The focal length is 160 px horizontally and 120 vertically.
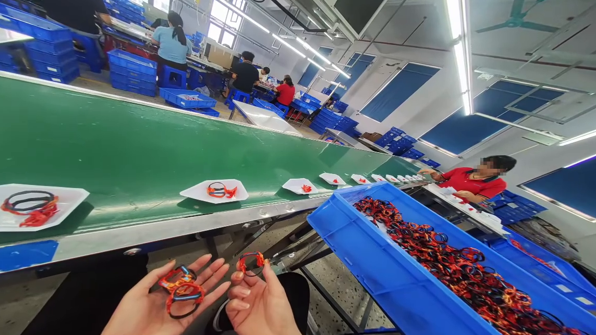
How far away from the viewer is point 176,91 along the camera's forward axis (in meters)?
2.252

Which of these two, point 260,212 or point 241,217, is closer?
point 241,217

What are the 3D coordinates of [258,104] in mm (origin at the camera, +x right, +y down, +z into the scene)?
(-702, -1465, 2833)

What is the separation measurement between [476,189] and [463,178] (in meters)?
0.164

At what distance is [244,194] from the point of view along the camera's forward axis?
37.7 cm

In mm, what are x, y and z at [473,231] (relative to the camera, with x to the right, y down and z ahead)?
(1653, 810, 1680)

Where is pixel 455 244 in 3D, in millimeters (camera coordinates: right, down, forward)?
(492, 322, 549)

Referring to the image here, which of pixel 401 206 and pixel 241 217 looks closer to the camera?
pixel 241 217

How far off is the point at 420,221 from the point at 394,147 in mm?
7014

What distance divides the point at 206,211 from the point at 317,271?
1116mm

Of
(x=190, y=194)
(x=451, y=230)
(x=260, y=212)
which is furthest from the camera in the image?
(x=451, y=230)

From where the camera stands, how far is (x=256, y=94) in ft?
13.685

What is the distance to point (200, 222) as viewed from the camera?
279 millimetres

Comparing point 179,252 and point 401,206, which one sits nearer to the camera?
point 401,206

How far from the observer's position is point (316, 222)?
0.411 metres

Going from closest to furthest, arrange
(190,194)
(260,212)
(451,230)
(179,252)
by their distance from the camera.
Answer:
(190,194) < (260,212) < (451,230) < (179,252)

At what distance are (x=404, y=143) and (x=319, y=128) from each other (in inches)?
164.71

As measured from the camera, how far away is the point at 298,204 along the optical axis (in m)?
0.541

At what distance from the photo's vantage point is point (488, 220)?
1.456 meters

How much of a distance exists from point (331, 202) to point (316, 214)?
6.7 centimetres

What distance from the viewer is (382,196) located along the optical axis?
0.659 m

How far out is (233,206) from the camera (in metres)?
0.385

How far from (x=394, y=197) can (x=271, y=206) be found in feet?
1.593
